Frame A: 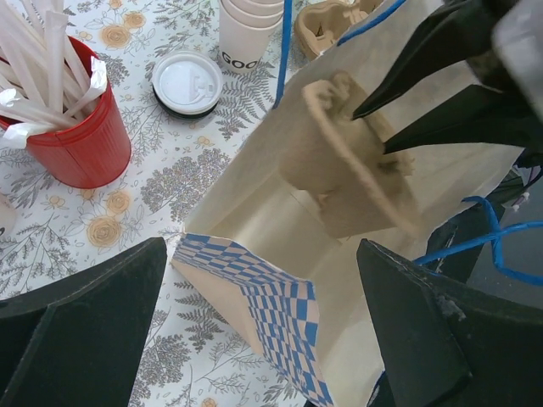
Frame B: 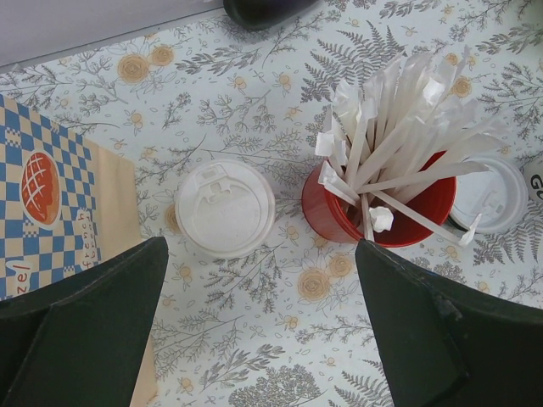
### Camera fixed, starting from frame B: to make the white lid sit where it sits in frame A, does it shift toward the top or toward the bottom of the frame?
toward the top

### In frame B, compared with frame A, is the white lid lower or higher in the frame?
lower

